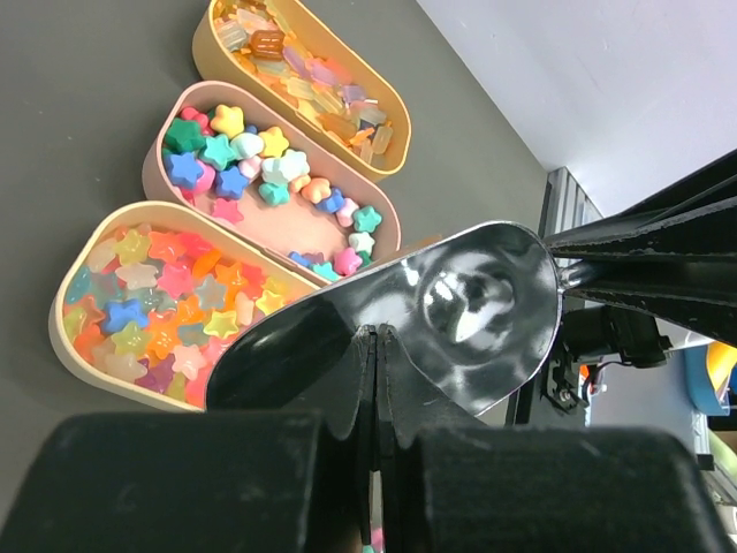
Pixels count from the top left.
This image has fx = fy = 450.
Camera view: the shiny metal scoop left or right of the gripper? right
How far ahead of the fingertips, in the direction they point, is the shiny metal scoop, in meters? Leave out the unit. 0.012
